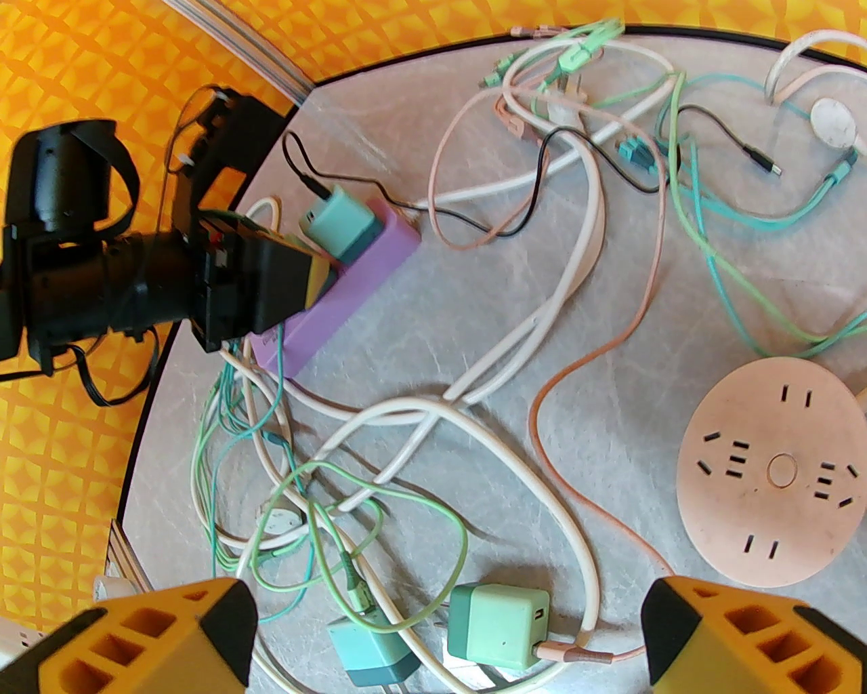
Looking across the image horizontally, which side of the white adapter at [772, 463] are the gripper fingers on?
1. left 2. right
1. left
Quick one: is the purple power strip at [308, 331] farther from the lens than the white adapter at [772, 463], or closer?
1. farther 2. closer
1. farther
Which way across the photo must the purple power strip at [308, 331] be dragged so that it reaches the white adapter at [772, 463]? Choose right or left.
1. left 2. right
2. right
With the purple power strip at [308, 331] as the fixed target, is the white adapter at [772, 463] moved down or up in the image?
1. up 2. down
1. up
